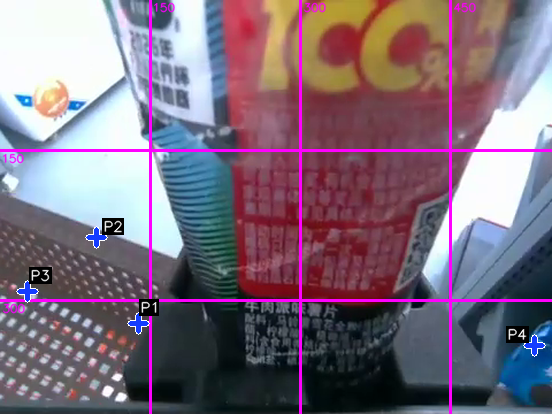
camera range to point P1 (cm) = 25.6
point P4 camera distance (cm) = 46.9
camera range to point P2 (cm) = 22.5
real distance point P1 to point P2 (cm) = 7.2
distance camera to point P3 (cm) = 27.7
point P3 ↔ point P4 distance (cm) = 55.2
